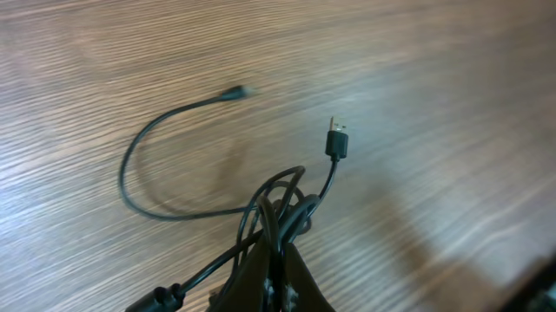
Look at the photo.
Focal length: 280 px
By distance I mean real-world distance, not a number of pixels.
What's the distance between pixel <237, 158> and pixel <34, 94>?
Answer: 14.3 centimeters
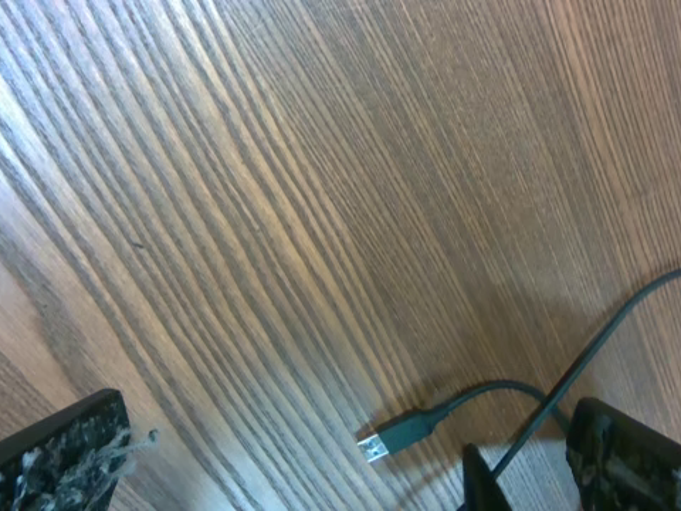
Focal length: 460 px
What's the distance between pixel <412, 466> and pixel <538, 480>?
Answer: 8.3 centimeters
